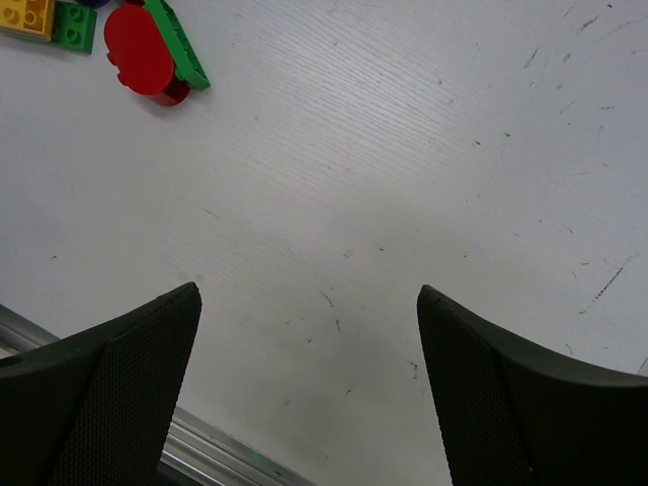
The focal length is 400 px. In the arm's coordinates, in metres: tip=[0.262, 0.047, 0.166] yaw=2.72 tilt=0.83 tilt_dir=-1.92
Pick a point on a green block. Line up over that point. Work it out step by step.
Green block: at (75, 20)
Where the gripper would land: (331, 257)
Offset right in the image ≈ -0.192 m
Offset up in the image ≈ 0.175 m
Image right, in the arm's axes = (cos(yaw), sin(yaw)) = (cos(2.72), sin(2.72)) = (-0.912, 0.409)
Image up, in the arm's axes = (-sin(yaw), cos(yaw)) = (-0.409, -0.912)
Move = offset right * image right + offset up * image up = -0.192 * (-0.912, 0.409) + 0.175 * (-0.409, -0.912) = (0.104, -0.238) m
Target = tip + move = (0.262, 0.047) + (0.104, -0.238) = (0.366, -0.191) m
Distance to move = sqrt(0.104^2 + (-0.238)^2) = 0.260 m
Lined up to begin with (within 0.02 m)? 0.260 >= 0.02, so no
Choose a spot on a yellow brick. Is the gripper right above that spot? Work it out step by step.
Yellow brick: at (25, 17)
Where the gripper would land: (331, 257)
Offset right in the image ≈ -0.216 m
Offset up in the image ≈ 0.168 m
Image right, in the arm's axes = (cos(yaw), sin(yaw)) = (cos(2.72), sin(2.72)) = (-0.912, 0.409)
Image up, in the arm's axes = (-sin(yaw), cos(yaw)) = (-0.409, -0.912)
Move = offset right * image right + offset up * image up = -0.216 * (-0.912, 0.409) + 0.168 * (-0.409, -0.912) = (0.128, -0.242) m
Target = tip + move = (0.262, 0.047) + (0.128, -0.242) = (0.390, -0.195) m
Distance to move = sqrt(0.128^2 + (-0.242)^2) = 0.274 m
Lined up (within 0.02 m)? 0.274 >= 0.02, so no
